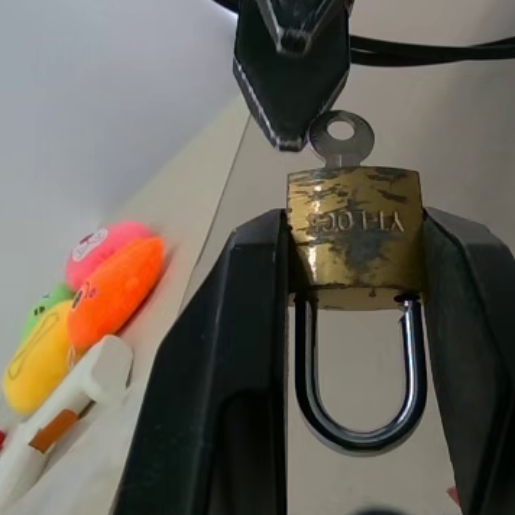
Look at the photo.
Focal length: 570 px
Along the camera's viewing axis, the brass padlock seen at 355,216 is 89 mm out.
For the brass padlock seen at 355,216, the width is 22 mm.
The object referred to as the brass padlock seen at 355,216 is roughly 34 mm long.
